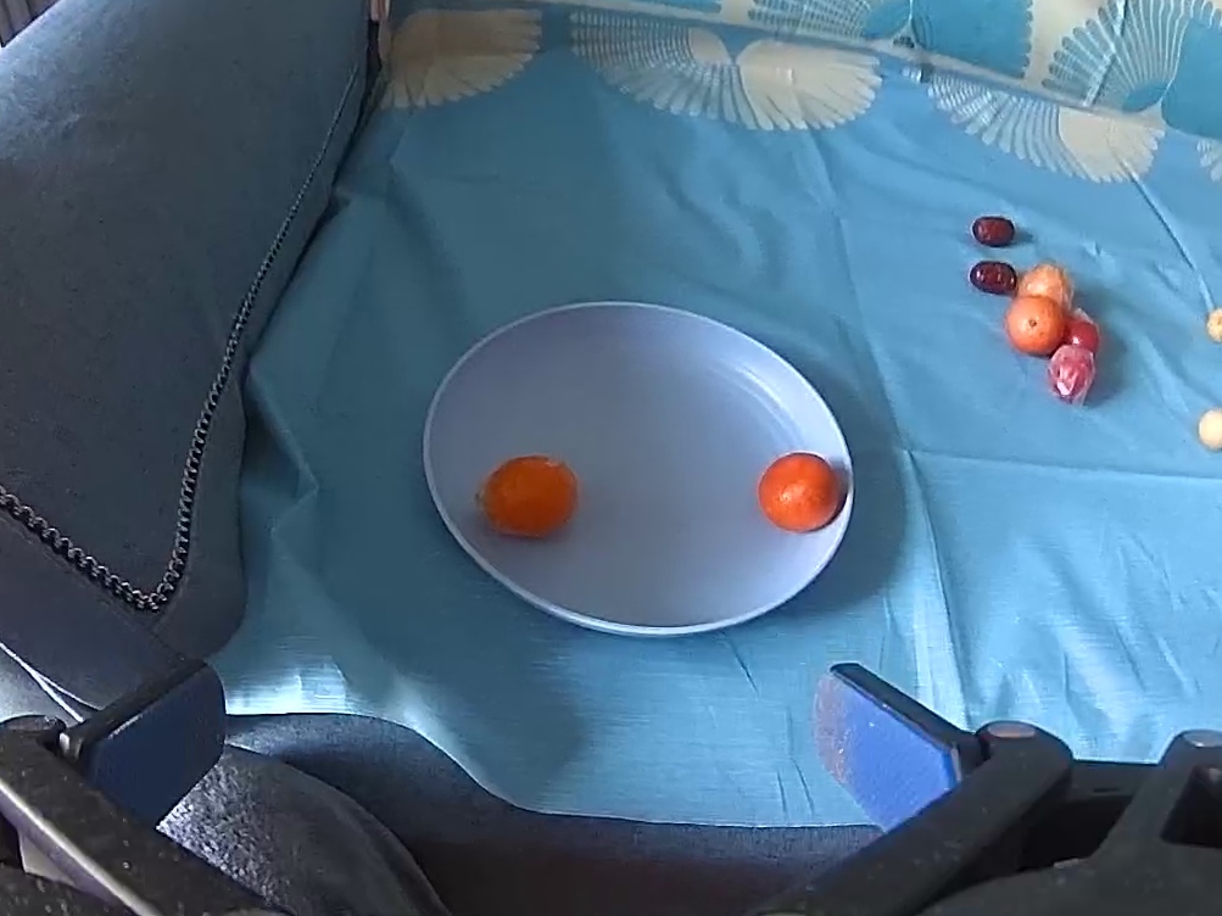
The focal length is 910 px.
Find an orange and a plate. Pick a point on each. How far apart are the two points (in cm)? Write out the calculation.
Orange: at (528, 498), depth ≈ 38.2 cm
Plate: at (670, 411), depth ≈ 44.5 cm
Offset in the image plane ≈ 8.1 cm
Depth offset = 44.5 − 38.2 = 6.3 cm
Straight-line distance = √(offset in the image plane² + depth offset²) = √(8.1² + 6.3²) = 10.3 cm
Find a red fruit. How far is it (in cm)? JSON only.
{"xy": [1070, 372], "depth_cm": 45.8}
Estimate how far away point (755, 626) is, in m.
0.373
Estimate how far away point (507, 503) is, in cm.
38.2
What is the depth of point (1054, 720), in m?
0.339
